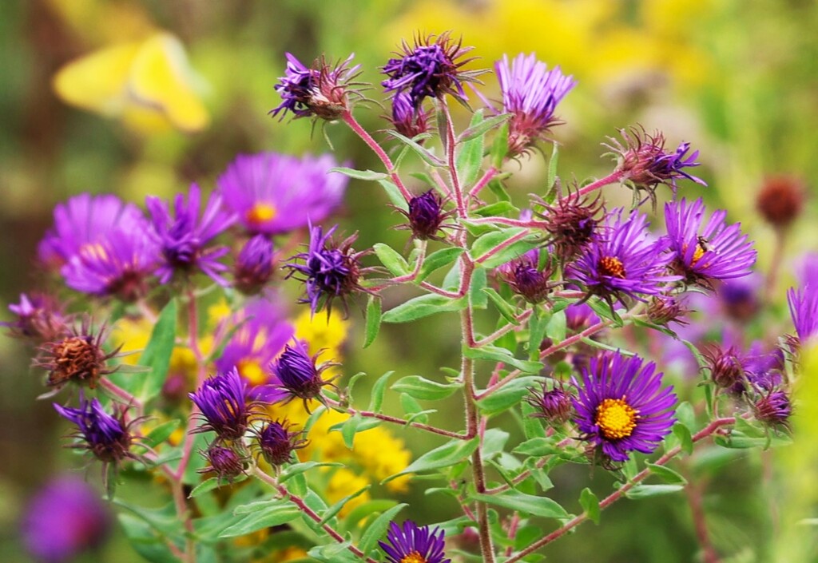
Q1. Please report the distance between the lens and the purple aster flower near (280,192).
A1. ~466 mm.

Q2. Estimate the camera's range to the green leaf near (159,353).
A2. ~413 mm.

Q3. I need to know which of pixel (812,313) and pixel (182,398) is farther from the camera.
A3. Pixel (182,398).

